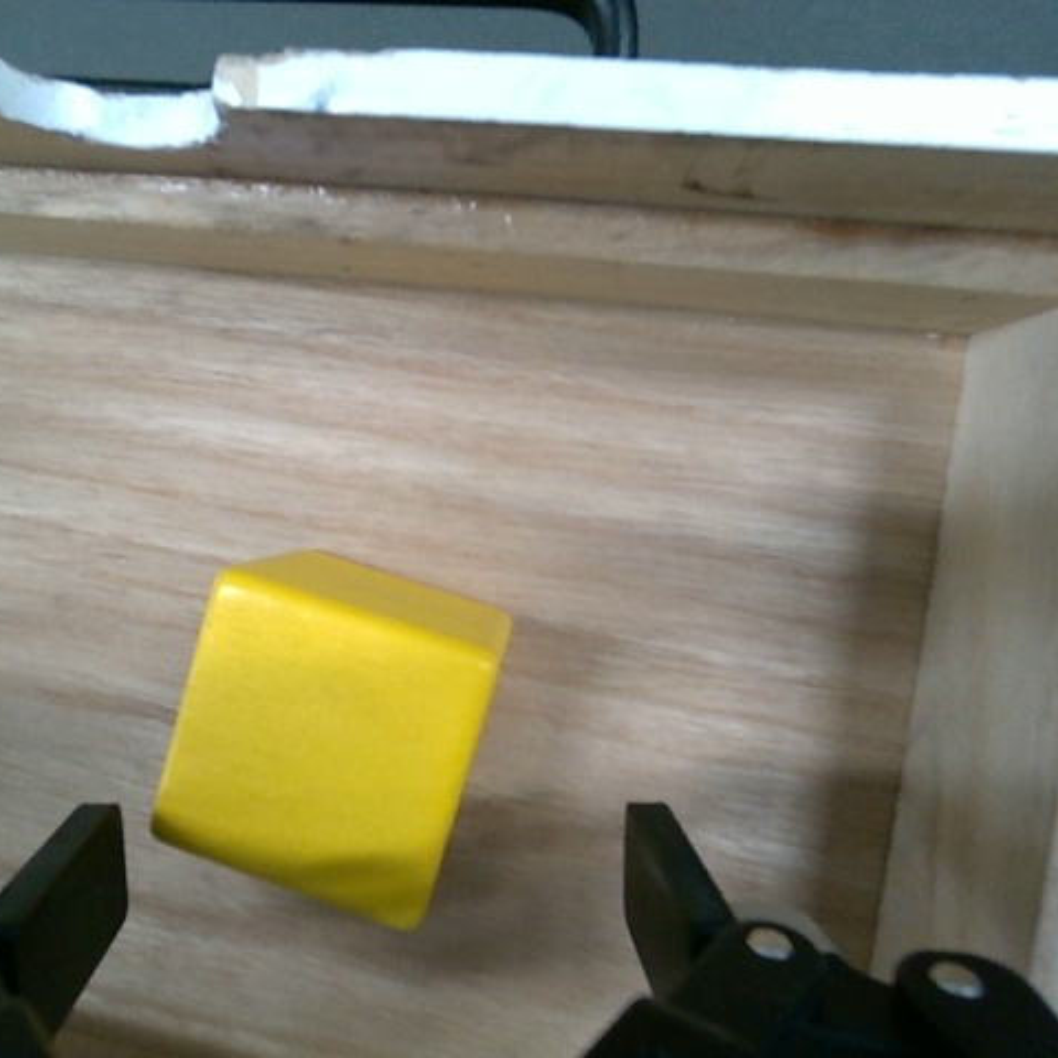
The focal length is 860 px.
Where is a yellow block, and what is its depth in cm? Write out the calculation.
Pixel: (342, 682)
Edge pixels: (188, 688), (466, 772)
Apparent span = √((466 − 188)² + (772 − 688)²) = 290 px
True span ≈ 4.8 cm
Depth = focal length × true span ÷ apparent span = 860 × 4.8 ÷ 290 = 14.2 cm
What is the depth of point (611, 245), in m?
0.141
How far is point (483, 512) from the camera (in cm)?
18.8
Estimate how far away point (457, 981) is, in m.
0.202
